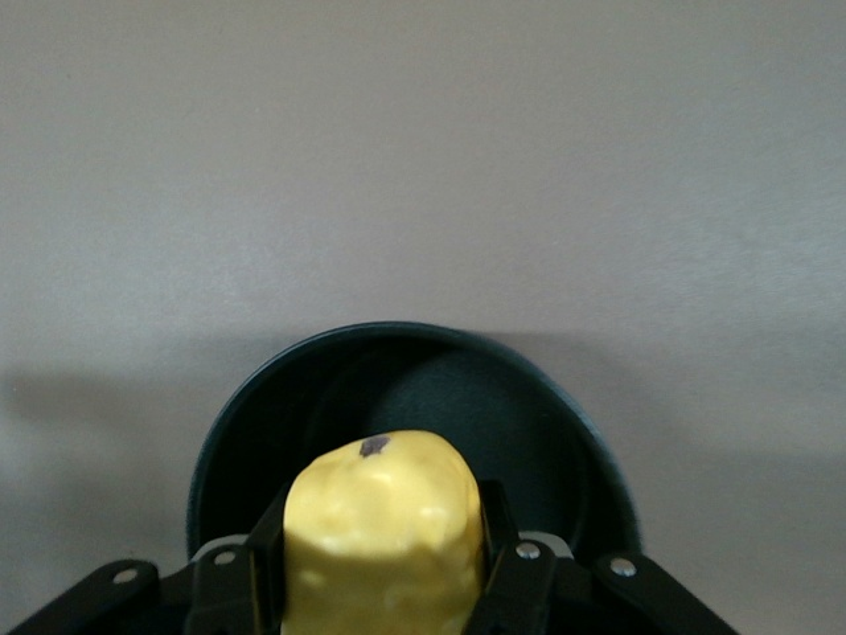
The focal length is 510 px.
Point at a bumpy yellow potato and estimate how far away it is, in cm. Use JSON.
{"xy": [384, 515], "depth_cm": 12.5}
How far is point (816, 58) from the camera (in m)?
0.229
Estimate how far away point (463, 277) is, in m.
0.262
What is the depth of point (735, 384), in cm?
23.7
